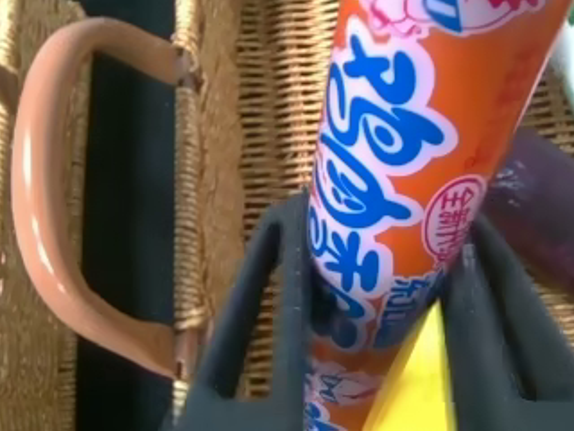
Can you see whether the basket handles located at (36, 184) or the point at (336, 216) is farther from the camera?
The basket handles located at (36, 184).

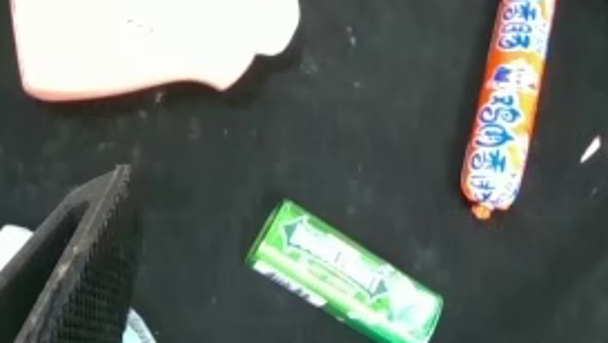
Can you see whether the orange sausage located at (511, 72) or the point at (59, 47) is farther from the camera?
The orange sausage located at (511, 72).

